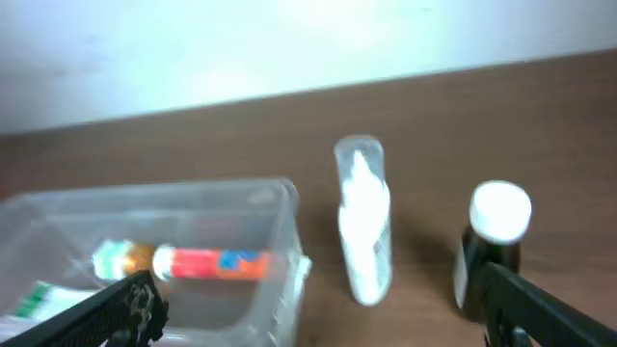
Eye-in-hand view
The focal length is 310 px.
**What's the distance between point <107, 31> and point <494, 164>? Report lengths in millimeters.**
705 mm

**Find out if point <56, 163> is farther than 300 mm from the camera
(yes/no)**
yes

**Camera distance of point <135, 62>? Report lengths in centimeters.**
Roughly 64.0 cm.

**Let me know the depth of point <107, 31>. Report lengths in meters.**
Close to 0.604 m.

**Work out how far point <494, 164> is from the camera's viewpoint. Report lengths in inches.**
It's about 14.2 in away.

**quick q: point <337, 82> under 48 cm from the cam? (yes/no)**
no

